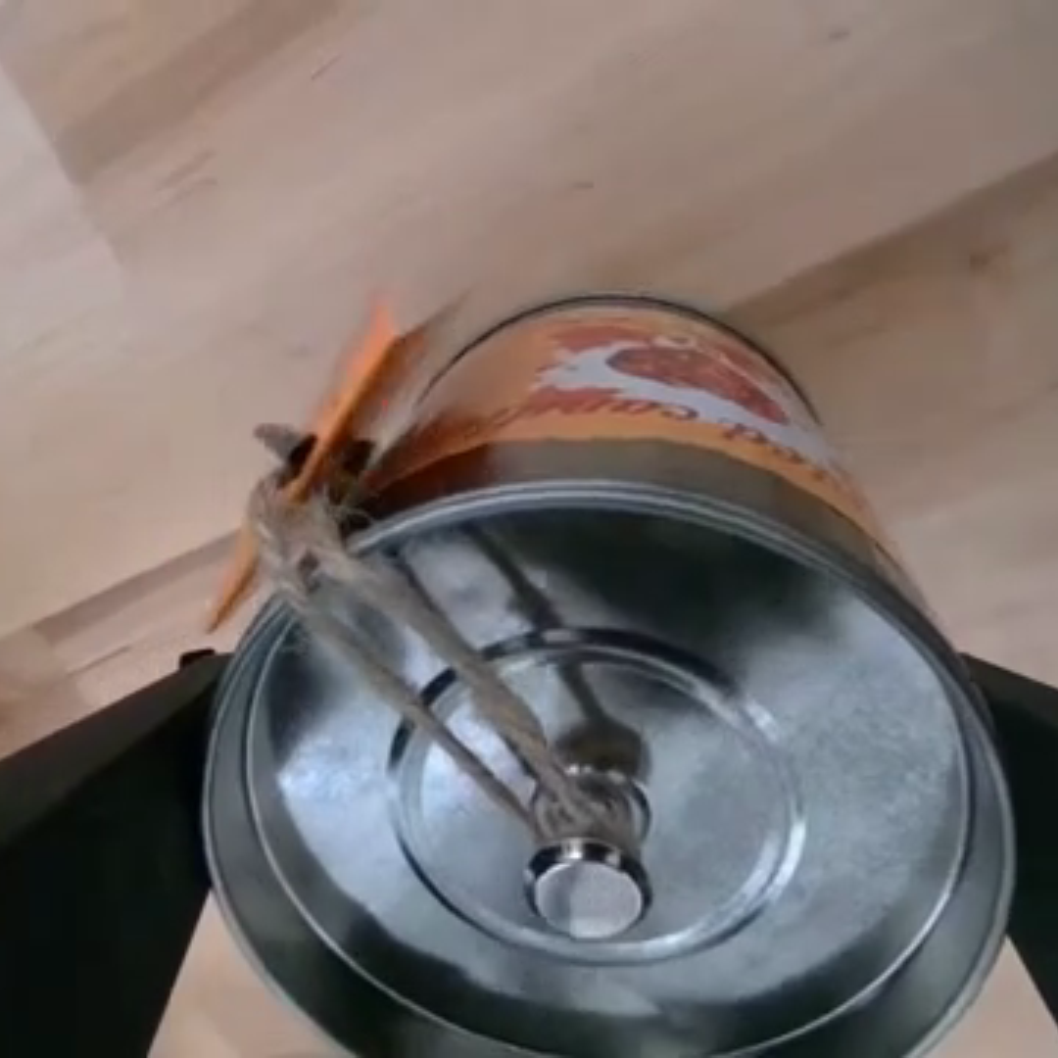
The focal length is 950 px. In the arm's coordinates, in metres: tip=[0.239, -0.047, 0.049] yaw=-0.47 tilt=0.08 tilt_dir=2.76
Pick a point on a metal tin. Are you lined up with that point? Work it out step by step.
Metal tin: at (589, 768)
Spot straight below the gripper: (595, 704)
Error right in the picture ≈ 0.000 m
Error up in the picture ≈ 0.007 m, ignoring height (the point only appears below the landing spot because of the viewpoint)
Picture right, in the arm's axes = (cos(yaw), sin(yaw)) = (cos(-0.47), sin(-0.47)) = (0.892, -0.453)
Picture up, in the arm's axes = (-sin(yaw), cos(yaw)) = (0.453, 0.892)
Move = error right × picture right + error up × picture up = 0.000 × (0.892, -0.453) + 0.007 × (0.453, 0.892) = (0.003, 0.006) m
Goal = tip + move = (0.239, -0.047) + (0.003, 0.006) = (0.242, -0.041) m
Length of the move = √(0.003² + 0.006²) = 0.007 m
Lined up (within 0.02 m)? 0.007 < 0.02, so yes
